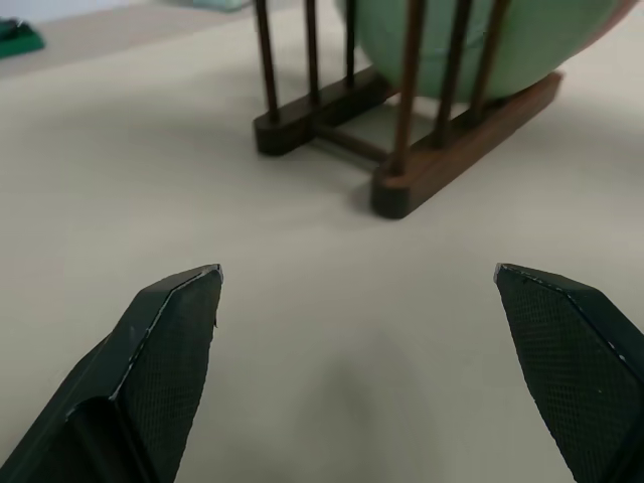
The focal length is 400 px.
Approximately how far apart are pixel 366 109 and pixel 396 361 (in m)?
0.22

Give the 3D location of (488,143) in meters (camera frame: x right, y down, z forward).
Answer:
(0.106, -0.064, 0.250)

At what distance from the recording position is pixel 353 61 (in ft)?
0.93

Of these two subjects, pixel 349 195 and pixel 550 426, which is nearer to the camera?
pixel 550 426

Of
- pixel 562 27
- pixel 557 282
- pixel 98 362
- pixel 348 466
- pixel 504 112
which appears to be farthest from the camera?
pixel 504 112

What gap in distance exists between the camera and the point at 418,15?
16.0 cm

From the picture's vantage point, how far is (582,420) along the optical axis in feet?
0.23

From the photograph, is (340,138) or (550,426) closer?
(550,426)

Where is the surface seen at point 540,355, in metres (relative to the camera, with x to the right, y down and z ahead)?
(0.047, 0.024, 0.083)

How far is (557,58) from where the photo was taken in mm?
214

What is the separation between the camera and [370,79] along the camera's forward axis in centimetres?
29.7

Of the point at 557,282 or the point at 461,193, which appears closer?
the point at 557,282

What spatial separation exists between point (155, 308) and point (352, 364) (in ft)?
0.28

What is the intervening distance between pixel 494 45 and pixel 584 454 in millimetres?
204

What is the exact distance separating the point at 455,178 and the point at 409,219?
1.98 inches

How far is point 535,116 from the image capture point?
29.0 cm

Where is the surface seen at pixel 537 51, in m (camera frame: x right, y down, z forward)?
(0.116, -0.103, 0.209)

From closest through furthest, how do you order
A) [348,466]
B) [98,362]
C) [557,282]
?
[98,362]
[557,282]
[348,466]

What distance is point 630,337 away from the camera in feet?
0.21

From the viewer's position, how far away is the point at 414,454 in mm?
112

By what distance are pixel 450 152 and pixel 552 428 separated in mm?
172

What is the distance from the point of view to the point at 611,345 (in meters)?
0.06

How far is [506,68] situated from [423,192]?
3.47 inches
